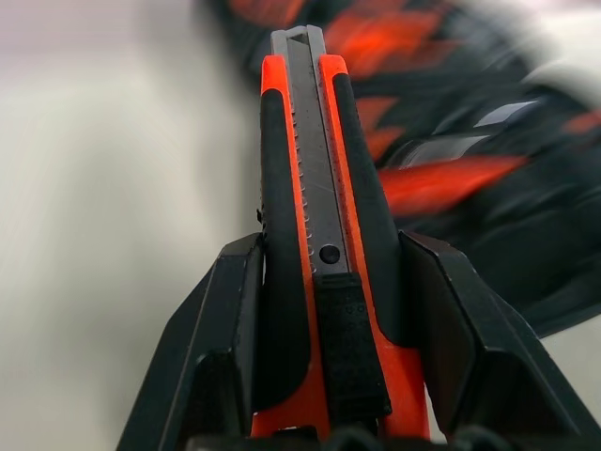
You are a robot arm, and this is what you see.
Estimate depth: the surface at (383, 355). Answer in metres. 0.074 m.
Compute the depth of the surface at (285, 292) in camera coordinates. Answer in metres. 0.083 m.
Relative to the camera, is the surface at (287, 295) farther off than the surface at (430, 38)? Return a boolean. False
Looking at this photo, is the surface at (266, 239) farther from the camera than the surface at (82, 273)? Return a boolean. False
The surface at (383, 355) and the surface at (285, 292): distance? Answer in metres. 0.025 m.
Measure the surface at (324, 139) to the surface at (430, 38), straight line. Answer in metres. 0.151 m.
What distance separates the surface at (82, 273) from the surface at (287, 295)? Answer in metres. 0.075 m.
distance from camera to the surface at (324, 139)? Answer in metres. 0.114 m.
